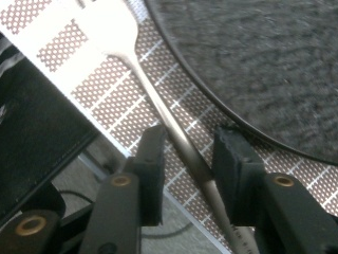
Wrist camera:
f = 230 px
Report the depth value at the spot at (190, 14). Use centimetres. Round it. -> 8 centimetres
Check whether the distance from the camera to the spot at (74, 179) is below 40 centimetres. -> No
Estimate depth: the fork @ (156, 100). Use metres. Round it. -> 0.11 metres
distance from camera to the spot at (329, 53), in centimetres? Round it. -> 10 centimetres
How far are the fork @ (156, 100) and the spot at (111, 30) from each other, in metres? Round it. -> 0.04 metres
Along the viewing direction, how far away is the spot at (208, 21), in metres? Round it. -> 0.09 metres
